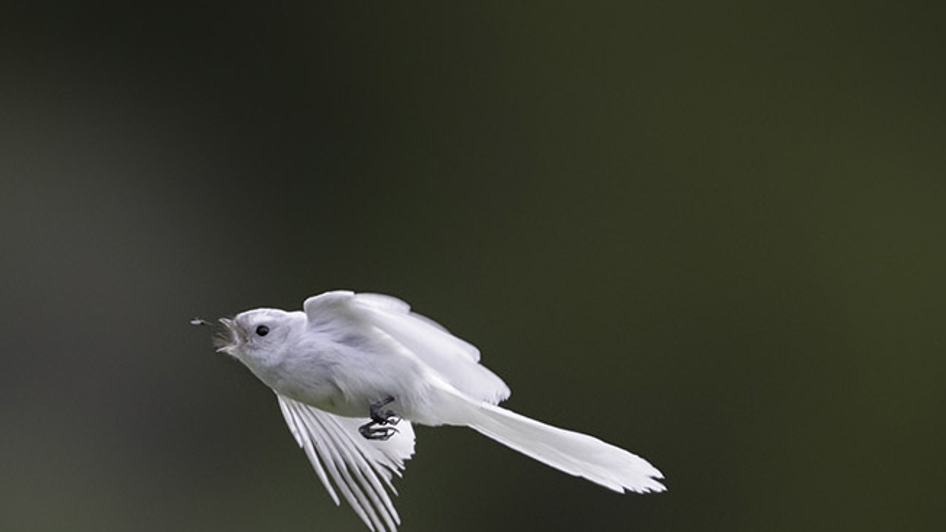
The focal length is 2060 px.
The depth of the spot at column 433, row 383 is 635 mm.
The bird in flight at column 390, row 392 has a depth from the camera of 633 mm.
The range from the camera to the spot at column 283, row 329 is 631 mm.
The distance between the lens and the spot at column 399, row 360 is 634 mm.
